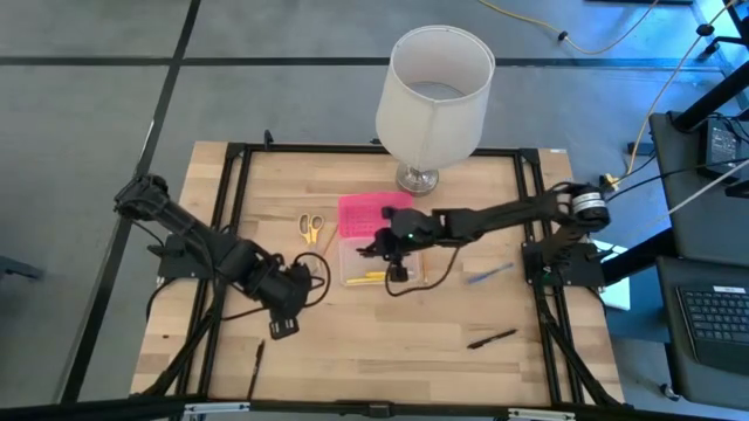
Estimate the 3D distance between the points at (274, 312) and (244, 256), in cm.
19.1
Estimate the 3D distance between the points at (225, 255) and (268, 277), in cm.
8.5
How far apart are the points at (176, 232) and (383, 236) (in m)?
0.404
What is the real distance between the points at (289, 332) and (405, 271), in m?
0.299
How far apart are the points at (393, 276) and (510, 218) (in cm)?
28.8
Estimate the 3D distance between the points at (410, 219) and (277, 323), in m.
0.334
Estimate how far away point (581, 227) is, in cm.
68.8
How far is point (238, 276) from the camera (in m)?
0.617
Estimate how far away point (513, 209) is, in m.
0.720
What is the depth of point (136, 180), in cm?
69.3
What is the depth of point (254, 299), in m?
0.717
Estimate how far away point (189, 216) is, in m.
0.636
